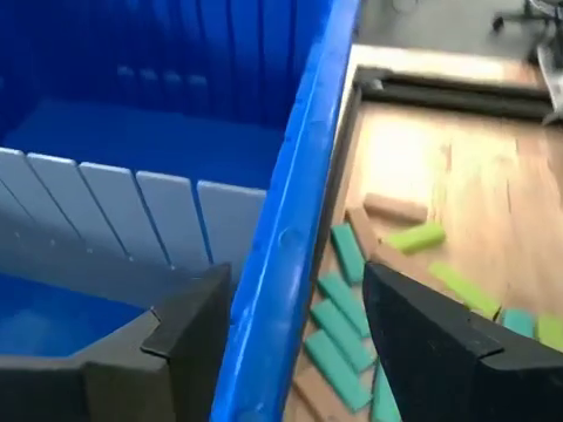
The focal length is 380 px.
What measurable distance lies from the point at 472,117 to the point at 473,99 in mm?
35

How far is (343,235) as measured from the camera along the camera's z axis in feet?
1.50

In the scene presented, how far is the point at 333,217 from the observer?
1.606 feet

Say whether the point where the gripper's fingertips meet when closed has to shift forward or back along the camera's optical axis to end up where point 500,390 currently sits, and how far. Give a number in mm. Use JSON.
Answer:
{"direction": "back", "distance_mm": 57}

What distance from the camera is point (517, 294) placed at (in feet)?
1.39

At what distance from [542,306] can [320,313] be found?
23.7 cm

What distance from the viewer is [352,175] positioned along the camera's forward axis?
54.1cm

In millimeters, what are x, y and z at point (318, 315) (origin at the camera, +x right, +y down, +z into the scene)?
(37, 108, 394)

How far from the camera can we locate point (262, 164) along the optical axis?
421mm

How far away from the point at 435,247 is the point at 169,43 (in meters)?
0.38

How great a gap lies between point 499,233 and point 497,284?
0.242 ft

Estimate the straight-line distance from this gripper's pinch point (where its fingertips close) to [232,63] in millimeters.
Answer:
359

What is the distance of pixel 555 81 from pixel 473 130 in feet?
0.55

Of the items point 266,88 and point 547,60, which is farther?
point 547,60

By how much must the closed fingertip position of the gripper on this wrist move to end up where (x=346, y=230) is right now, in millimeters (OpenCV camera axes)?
(73, 3, 352)

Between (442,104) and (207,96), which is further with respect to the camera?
(442,104)

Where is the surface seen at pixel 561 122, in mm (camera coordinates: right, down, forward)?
(422, -134, 595)

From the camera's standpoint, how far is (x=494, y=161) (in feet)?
1.83

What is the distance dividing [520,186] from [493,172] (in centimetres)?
3.8

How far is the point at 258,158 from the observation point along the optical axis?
0.43 meters

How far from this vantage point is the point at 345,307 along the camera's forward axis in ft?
1.31

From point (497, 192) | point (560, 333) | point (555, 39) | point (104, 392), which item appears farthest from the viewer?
point (555, 39)

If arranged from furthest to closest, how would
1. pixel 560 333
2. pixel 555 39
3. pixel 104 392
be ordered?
pixel 555 39 > pixel 560 333 > pixel 104 392

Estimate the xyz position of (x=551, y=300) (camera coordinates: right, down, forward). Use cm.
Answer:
(28.8, 9.6, 41.8)

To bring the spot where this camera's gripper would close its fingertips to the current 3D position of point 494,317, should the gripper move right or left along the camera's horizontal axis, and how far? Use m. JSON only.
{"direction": "right", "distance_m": 0.217}

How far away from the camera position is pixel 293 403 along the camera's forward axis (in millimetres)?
349

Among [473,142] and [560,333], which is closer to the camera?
[560,333]
